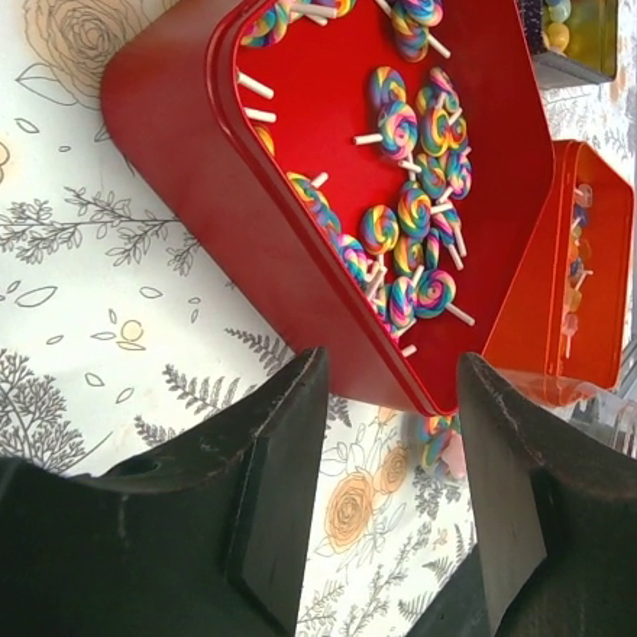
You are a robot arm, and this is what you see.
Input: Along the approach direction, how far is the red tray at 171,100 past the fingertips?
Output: 5.8 centimetres ahead.
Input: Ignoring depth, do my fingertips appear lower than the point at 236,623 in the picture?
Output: No.
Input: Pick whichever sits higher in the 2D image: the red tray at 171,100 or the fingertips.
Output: The red tray at 171,100 is higher in the 2D image.
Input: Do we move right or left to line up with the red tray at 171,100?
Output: My answer: left.
